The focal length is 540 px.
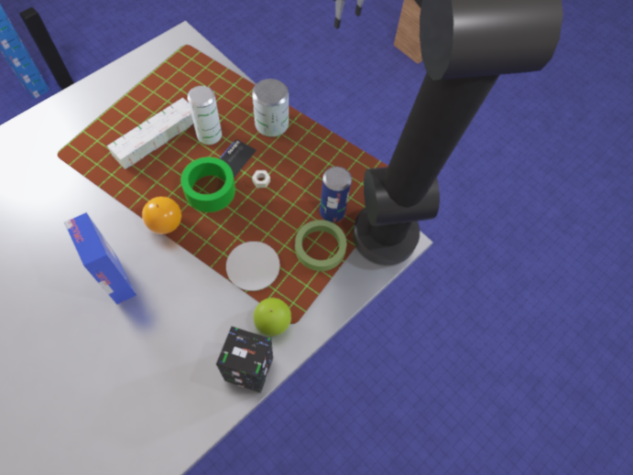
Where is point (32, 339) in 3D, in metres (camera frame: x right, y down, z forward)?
(-0.512, 0.183, 0.981)

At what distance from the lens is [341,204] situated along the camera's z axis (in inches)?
41.21

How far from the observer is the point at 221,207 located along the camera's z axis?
110.6 cm

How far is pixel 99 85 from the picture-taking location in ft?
4.08

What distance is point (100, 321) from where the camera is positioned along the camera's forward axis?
1.00 metres

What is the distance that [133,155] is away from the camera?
3.708 feet

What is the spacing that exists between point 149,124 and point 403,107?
138.2 cm

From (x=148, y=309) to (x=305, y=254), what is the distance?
311 millimetres

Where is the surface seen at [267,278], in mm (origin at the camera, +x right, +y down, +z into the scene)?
(-96, 80, 1047)

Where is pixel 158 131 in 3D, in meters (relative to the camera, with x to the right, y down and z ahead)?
(-0.335, -0.225, 1.147)

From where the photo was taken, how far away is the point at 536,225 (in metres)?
2.06

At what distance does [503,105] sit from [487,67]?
193.3cm

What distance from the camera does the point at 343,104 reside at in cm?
227.9

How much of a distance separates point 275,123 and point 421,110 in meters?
0.54

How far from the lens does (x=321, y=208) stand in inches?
42.95

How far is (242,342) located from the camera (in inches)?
34.00

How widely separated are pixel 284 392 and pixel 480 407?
25.17 inches
